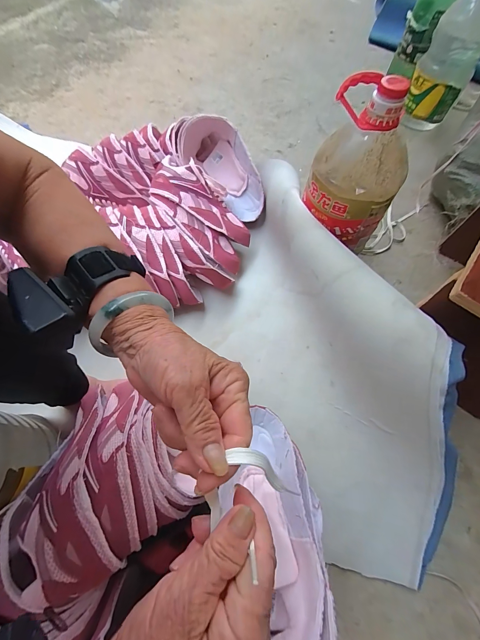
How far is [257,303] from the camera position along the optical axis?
64.2 cm

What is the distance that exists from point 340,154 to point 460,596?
2.373 feet

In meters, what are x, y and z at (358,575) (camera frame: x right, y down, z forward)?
(0.187, 0.409, 0.432)

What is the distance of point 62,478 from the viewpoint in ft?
0.96

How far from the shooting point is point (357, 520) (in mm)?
458

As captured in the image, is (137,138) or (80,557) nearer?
(80,557)

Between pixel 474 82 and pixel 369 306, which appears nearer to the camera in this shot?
pixel 369 306

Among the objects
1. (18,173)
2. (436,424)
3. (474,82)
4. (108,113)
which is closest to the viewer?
(18,173)

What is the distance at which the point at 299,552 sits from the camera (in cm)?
30.6

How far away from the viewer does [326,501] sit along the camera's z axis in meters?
0.47

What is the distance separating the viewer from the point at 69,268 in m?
0.21

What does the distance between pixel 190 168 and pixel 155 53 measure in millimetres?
965

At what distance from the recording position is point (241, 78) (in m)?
1.10

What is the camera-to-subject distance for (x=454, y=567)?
43.7 cm

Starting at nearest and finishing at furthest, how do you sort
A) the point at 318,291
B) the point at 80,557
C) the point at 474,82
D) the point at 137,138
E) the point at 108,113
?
the point at 80,557 → the point at 318,291 → the point at 137,138 → the point at 108,113 → the point at 474,82

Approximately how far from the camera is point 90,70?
3.562ft

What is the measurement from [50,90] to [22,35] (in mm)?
444

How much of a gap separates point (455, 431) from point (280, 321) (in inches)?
15.19

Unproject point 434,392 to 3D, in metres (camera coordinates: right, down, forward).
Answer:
(0.265, 0.102, 0.391)

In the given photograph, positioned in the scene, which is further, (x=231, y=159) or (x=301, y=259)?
(x=231, y=159)

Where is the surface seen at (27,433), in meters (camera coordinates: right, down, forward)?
(-0.307, 0.165, 0.381)

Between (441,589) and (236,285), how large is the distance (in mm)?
641

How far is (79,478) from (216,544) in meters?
0.21
